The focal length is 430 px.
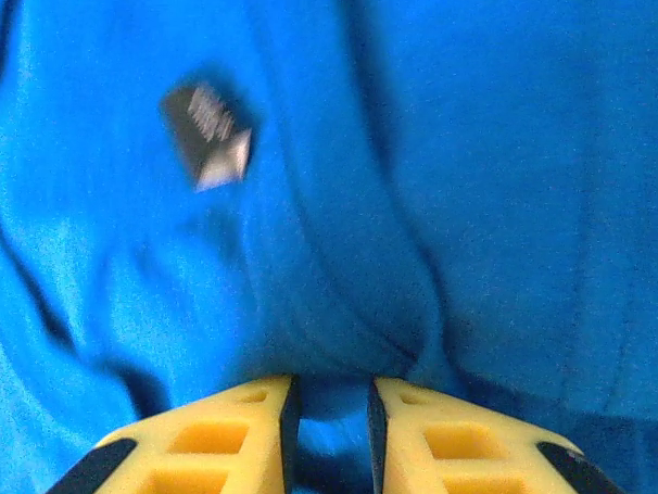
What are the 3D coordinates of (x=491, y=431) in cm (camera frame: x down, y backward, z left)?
(3.0, -6.8, -2.6)

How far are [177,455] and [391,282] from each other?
0.054 m

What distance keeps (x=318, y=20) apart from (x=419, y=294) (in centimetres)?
6.1

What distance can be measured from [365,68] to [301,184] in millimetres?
27

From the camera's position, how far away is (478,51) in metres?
0.079

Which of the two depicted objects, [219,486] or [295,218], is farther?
[295,218]

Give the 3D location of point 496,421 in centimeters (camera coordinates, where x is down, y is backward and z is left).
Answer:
(2.9, -7.0, -2.8)

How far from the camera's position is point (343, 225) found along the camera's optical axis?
94 mm

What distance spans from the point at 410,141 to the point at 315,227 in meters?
0.027

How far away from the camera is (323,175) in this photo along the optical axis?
9.1 cm

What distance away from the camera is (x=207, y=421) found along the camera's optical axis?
7.1cm

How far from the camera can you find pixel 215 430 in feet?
0.236

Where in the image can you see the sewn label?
[209,133]

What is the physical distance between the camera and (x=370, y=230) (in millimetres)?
94

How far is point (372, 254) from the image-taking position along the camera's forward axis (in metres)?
0.095

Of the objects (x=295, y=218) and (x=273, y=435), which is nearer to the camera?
(x=273, y=435)

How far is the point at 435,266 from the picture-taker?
9.4 cm
